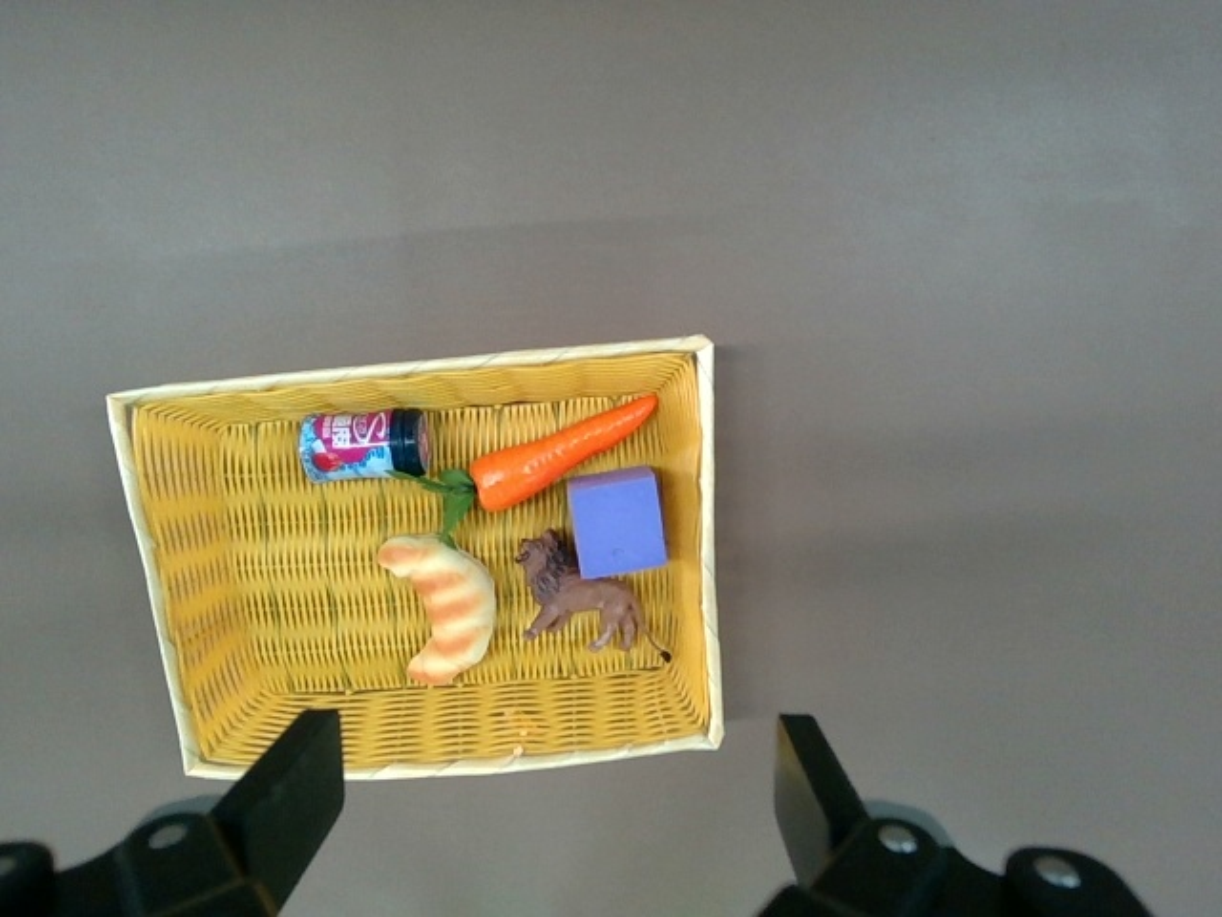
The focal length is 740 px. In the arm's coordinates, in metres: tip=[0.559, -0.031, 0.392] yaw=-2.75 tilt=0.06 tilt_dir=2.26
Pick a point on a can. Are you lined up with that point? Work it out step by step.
Can: at (346, 447)
Where the gripper would land: (585, 456)
Offset right in the image ≈ -0.158 m
Offset up in the image ≈ 0.013 m
Image right, in the arm's axes = (cos(yaw), sin(yaw)) = (cos(-2.75), sin(-2.75)) = (-0.924, -0.382)
Image up, in the arm's axes = (-sin(yaw), cos(yaw)) = (0.382, -0.924)
Move = offset right * image right + offset up * image up = -0.158 * (-0.924, -0.382) + 0.013 * (0.382, -0.924) = (0.151, 0.048) m
Target = tip + move = (0.559, -0.031) + (0.151, 0.048) = (0.710, 0.017) m
Length of the move = sqrt(0.151^2 + 0.048^2) = 0.158 m
Lined up (within 0.02 m)? 0.158 >= 0.02, so no
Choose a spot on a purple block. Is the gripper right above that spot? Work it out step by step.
Purple block: at (613, 505)
Where the gripper would land: (585, 456)
Offset right in the image ≈ 0.019 m
Offset up in the image ≈ -0.027 m
Image right, in the arm's axes = (cos(yaw), sin(yaw)) = (cos(-2.75), sin(-2.75)) = (-0.924, -0.382)
Image up, in the arm's axes = (-sin(yaw), cos(yaw)) = (0.382, -0.924)
Move = offset right * image right + offset up * image up = 0.019 * (-0.924, -0.382) + (-0.027) * (0.382, -0.924) = (-0.028, 0.018) m
Target = tip + move = (0.559, -0.031) + (-0.028, 0.018) = (0.531, -0.013) m
Length of the move = sqrt((-0.028)^2 + 0.018^2) = 0.033 m
Lined up (within 0.02 m)? 0.033 >= 0.02, so no
